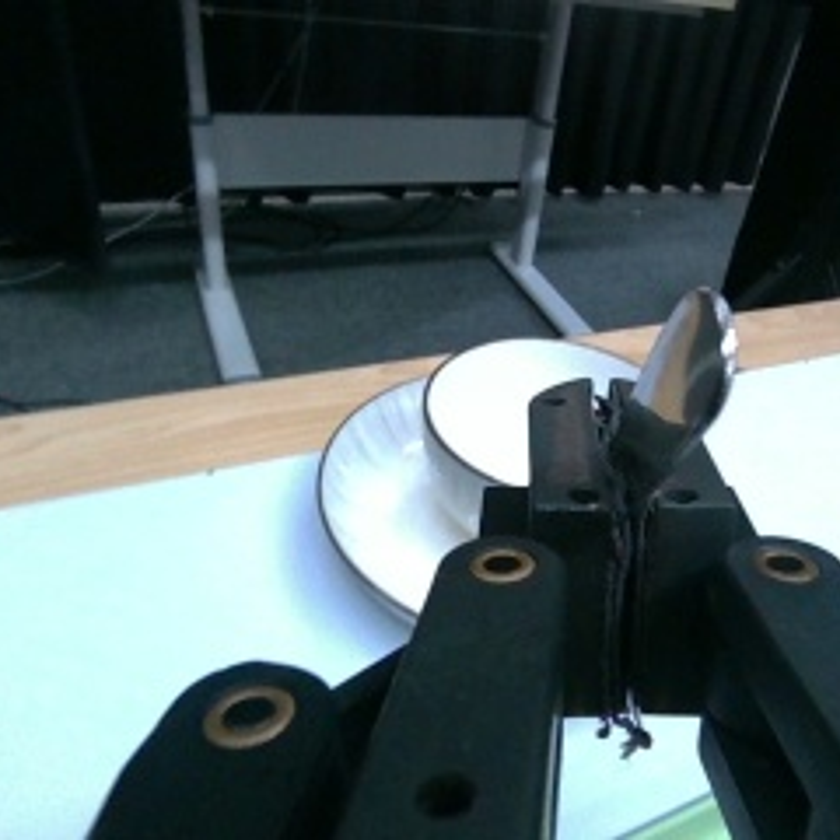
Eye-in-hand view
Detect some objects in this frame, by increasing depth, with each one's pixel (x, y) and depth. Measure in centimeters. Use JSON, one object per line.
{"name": "white plate", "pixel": [379, 509], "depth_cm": 34.4}
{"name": "white bowl", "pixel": [477, 400], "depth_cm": 34.9}
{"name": "white metal stand", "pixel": [229, 152], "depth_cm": 154.2}

